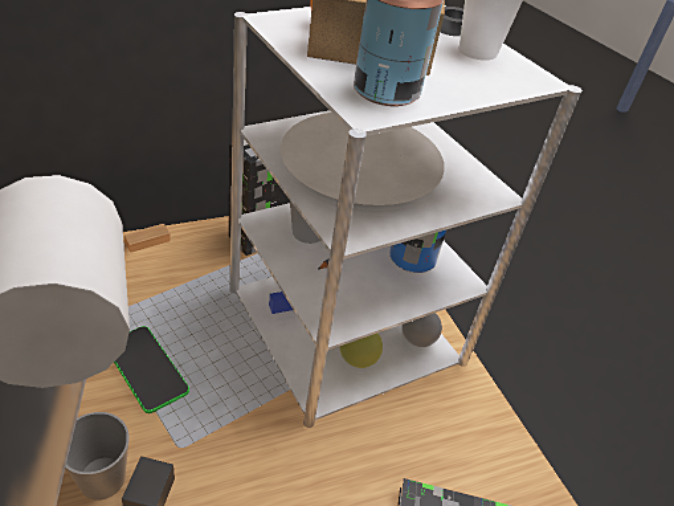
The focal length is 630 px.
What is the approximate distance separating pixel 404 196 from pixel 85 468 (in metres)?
0.566

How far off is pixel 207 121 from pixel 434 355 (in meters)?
0.660

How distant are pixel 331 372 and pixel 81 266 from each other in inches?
28.20

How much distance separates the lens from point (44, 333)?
0.348m

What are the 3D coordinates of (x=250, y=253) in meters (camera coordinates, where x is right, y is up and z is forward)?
(-0.166, -0.001, 1.209)

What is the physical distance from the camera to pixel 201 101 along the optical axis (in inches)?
49.71

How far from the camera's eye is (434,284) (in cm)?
96.3

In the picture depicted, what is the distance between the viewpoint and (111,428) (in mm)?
833

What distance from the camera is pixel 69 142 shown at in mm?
1211

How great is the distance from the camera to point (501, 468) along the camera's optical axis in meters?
0.948

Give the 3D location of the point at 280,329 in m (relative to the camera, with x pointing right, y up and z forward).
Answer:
(-0.098, -0.129, 1.077)

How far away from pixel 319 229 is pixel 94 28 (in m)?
0.638

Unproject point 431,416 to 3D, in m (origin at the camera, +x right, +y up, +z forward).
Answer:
(0.144, -0.252, 0.997)

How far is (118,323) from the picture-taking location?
0.360 metres

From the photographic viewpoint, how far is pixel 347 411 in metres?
0.983

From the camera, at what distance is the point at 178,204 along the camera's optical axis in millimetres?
1414
